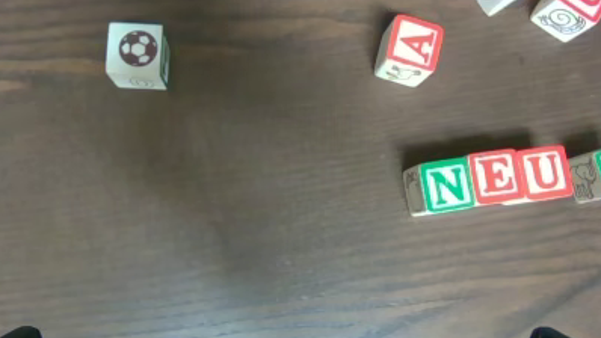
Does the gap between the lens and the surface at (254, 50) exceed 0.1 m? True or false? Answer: true
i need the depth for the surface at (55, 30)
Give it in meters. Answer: 0.299 m
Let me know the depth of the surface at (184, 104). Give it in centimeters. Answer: 30.2 cm
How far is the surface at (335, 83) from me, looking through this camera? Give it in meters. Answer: 0.315 m
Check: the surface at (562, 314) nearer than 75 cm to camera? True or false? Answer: true
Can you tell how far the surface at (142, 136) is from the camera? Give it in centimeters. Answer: 29.6 cm
